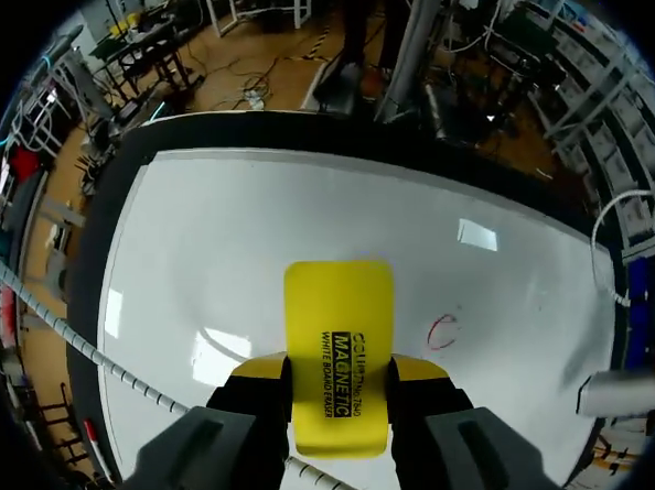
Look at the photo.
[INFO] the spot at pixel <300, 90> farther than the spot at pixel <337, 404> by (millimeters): 1257
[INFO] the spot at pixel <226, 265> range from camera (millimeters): 193
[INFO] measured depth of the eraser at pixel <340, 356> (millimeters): 88
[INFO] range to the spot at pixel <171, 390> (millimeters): 154
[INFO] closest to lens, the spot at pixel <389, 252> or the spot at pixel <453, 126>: spot at pixel <389, 252>
